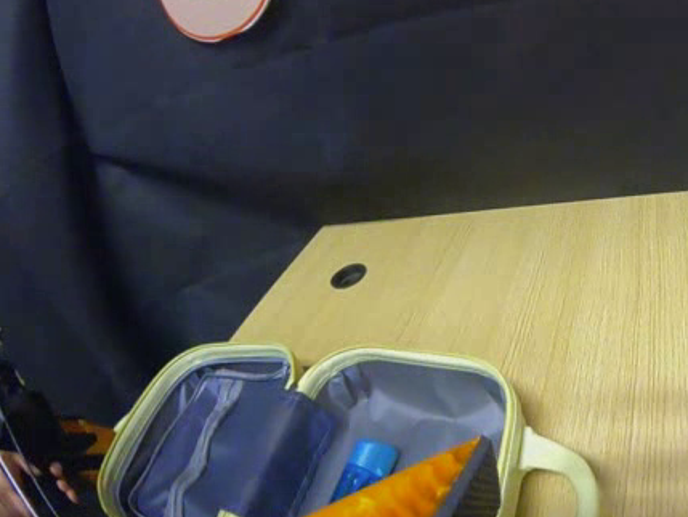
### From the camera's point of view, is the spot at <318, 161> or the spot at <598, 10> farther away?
The spot at <318, 161> is further.

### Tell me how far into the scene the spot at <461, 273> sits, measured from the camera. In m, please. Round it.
Its depth is about 0.60 m.

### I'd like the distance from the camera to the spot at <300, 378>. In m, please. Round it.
I'd say 0.49 m.

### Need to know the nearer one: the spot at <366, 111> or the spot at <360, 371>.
the spot at <360, 371>

